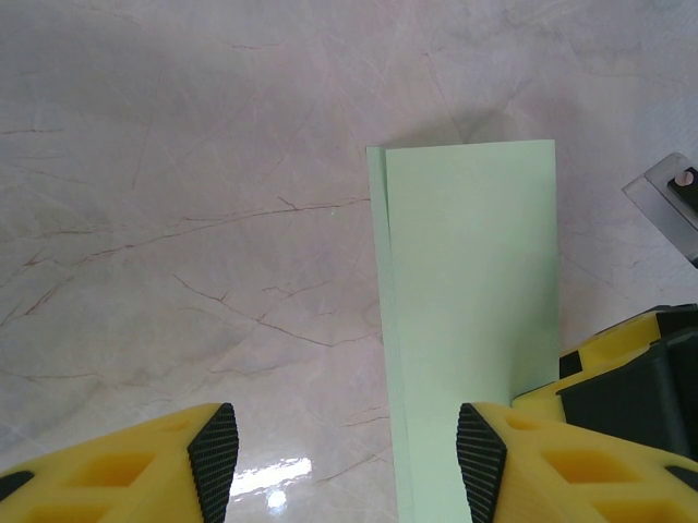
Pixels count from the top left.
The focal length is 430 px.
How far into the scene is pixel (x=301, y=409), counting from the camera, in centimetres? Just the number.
15.0

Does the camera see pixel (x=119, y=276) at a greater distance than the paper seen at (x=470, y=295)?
No.

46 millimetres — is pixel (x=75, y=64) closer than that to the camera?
No.

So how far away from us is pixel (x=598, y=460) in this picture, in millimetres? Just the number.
68

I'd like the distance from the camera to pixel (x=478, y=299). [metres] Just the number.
0.197

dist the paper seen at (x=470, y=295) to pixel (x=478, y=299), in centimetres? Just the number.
0.5

